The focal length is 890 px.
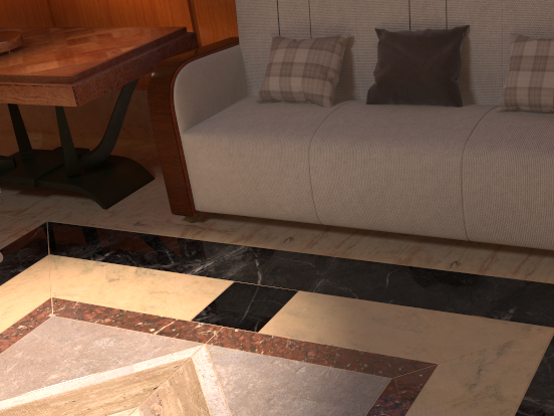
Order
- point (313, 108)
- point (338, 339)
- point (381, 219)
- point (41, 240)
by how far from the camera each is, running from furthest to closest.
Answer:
point (41, 240)
point (313, 108)
point (381, 219)
point (338, 339)

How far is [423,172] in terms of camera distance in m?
2.70

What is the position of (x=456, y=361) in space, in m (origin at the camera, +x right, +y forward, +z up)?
(0.46, 2.27, -0.40)

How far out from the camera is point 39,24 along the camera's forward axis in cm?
430

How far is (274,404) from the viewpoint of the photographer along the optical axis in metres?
2.24

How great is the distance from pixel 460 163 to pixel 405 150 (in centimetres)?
18

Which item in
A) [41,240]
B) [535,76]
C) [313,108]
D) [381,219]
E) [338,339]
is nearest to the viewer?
[338,339]

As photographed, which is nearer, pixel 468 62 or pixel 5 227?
pixel 468 62

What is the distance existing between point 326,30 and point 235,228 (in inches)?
30.7

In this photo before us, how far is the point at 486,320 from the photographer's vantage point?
95.6 inches

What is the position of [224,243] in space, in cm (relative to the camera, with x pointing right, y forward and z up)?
(-18, 314, -12)

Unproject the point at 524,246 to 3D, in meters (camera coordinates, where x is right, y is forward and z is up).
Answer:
(0.75, 2.65, -0.12)

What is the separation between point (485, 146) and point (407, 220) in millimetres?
360

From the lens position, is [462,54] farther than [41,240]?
No

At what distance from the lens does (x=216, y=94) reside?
3309 millimetres

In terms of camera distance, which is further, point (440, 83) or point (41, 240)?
point (41, 240)

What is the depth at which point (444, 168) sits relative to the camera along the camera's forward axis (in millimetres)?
2659

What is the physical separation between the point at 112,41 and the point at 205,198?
801mm

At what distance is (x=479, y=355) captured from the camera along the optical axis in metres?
2.28

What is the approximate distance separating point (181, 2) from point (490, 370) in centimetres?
227

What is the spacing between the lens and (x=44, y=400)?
7.96 ft

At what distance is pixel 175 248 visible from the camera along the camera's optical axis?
317 cm

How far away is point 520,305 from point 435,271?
1.10 ft
